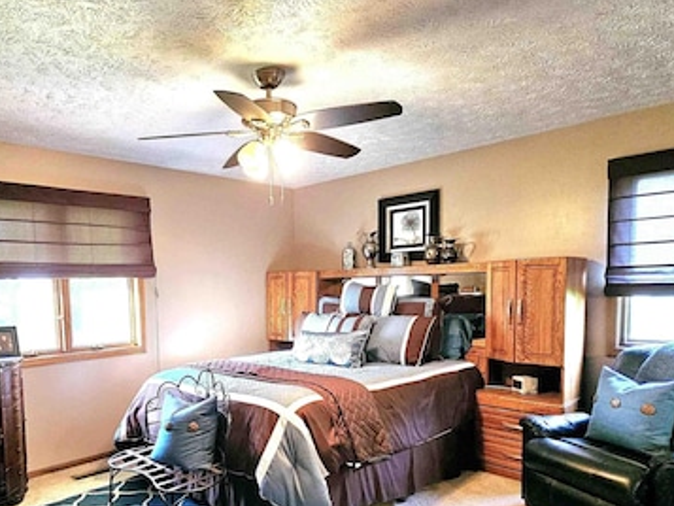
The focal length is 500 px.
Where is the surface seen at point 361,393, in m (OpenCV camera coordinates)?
(0.13, 0.88, 3.06)

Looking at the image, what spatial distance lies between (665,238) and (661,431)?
1.45m

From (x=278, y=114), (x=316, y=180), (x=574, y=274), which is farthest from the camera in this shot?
(x=316, y=180)

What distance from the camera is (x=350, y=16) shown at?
2.26 metres

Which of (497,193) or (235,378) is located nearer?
(235,378)

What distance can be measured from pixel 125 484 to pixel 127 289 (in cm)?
169

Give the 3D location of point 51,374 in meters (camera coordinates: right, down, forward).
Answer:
(-2.24, 0.95, 3.50)

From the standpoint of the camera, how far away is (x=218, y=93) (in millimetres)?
2314

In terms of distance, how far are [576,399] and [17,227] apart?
4299mm

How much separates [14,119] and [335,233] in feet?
10.7

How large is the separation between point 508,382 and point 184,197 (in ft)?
10.6

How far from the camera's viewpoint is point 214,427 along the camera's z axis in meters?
2.59

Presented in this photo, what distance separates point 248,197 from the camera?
5.29 meters

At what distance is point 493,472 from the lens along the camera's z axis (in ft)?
12.4

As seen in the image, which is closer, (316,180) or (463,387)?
(463,387)

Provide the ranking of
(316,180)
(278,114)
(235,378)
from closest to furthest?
(278,114) → (235,378) → (316,180)

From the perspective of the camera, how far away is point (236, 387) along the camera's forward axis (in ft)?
9.87

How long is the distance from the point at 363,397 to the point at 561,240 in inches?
83.4

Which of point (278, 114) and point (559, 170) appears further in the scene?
point (559, 170)

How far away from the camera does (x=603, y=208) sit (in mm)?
4043

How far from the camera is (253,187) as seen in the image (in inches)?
212

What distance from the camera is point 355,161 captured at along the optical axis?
4.82m

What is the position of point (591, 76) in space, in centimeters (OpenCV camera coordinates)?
(135, -93, 321)
